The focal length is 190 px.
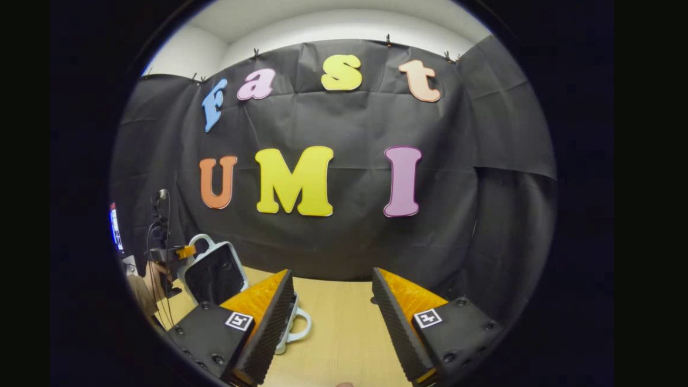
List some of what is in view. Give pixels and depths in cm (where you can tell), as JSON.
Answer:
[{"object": "wooden table", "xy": [338, 327], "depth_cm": 53.2}, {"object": "suitcase", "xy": [214, 274]}]

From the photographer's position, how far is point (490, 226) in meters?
0.75

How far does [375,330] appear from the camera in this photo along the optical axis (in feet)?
1.68

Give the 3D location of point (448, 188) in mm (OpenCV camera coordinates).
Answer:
(488, -38, 810)

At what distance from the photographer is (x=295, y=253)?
86.7 cm

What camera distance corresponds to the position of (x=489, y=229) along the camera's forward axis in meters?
0.76

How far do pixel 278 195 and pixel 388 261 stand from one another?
2.024ft

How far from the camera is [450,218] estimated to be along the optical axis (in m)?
0.82

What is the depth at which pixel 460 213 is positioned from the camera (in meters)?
0.81

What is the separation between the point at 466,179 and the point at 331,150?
2.165ft

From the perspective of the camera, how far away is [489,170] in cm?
77.8

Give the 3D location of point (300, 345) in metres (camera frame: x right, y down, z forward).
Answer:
(-0.130, 0.551, 0.418)

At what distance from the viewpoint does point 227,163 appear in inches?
34.38

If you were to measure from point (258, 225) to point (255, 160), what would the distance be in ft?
1.18

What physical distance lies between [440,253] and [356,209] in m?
0.49
